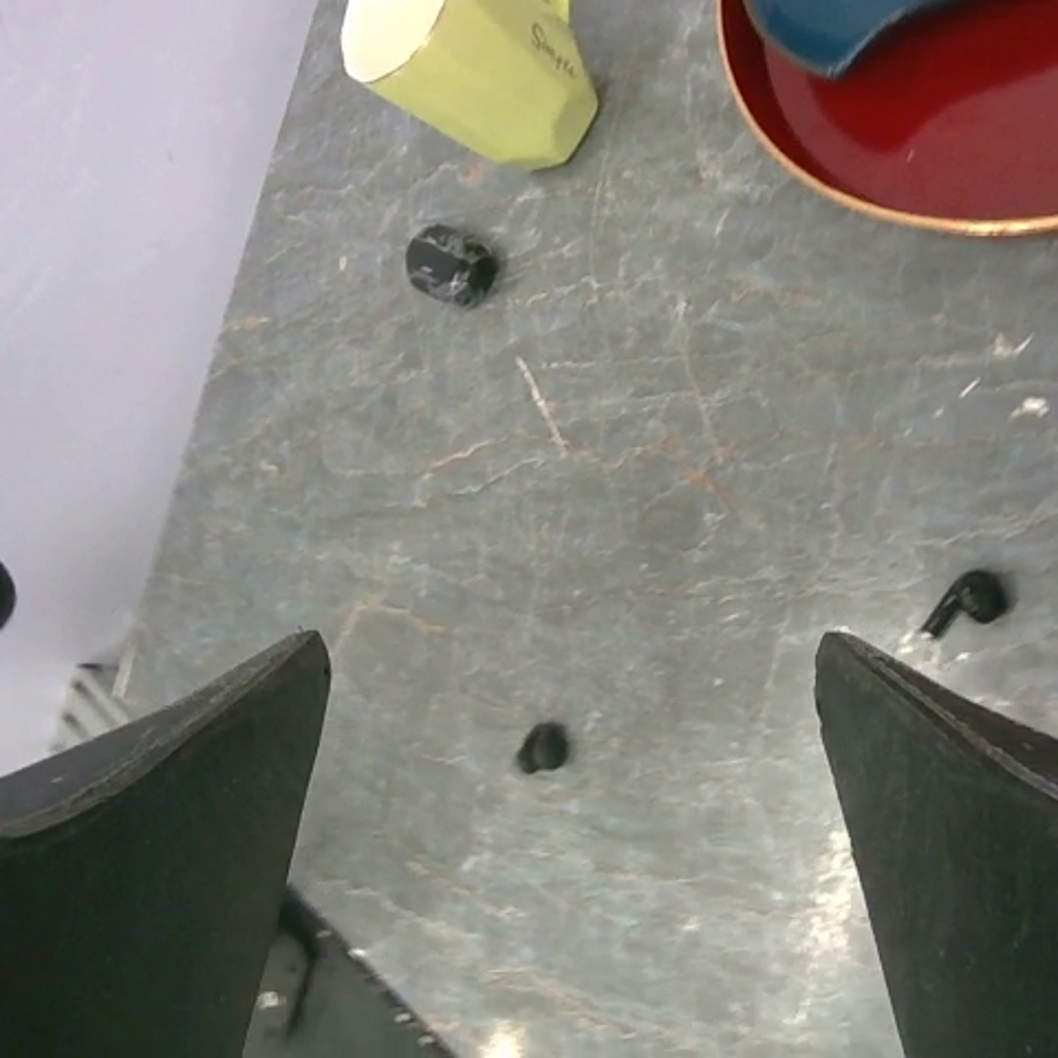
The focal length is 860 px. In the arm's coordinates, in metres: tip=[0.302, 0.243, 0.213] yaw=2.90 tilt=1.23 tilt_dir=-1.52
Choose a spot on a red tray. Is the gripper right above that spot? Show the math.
Red tray: pixel (984, 155)
Spot straight below the gripper: (932, 705)
Gap right in the image ≈ 0.045 m
Gap up in the image ≈ 0.195 m
Image right, in the arm's axes = (cos(yaw), sin(yaw)) = (cos(2.90), sin(2.90)) = (-0.971, 0.239)
Image up, in the arm's axes = (-sin(yaw), cos(yaw)) = (-0.239, -0.971)
Move = gap right × image right + gap up × image up = 0.045 × (-0.971, 0.239) + 0.195 × (-0.239, -0.971) = (-0.090, -0.179) m
Goal = tip + move = (0.302, 0.243) + (-0.090, -0.179) = (0.212, 0.064) m
Length of the move = √((-0.090)² + (-0.179)²) = 0.200 m
Lined up (within 0.02 m)? 0.200 ≥ 0.02, so no
